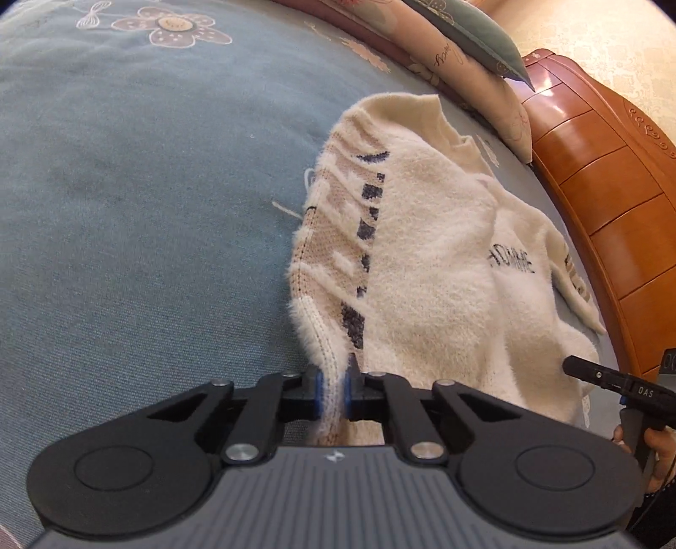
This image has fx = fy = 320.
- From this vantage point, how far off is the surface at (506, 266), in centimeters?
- 31.7 centimeters
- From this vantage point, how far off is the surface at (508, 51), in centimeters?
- 70.2 centimeters
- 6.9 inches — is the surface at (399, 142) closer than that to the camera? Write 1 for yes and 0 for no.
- 0
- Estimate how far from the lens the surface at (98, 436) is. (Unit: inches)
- 2.1 inches
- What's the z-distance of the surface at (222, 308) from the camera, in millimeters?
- 161 millimeters
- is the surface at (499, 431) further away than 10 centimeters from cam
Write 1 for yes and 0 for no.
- 0
